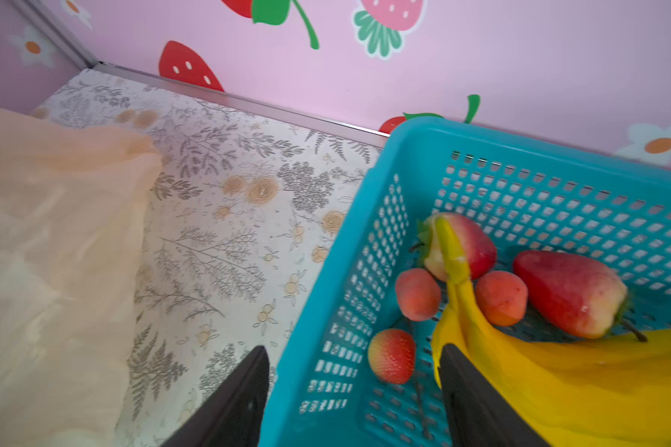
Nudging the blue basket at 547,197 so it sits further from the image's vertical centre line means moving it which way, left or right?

right

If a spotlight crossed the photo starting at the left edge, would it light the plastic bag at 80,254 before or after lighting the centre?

before

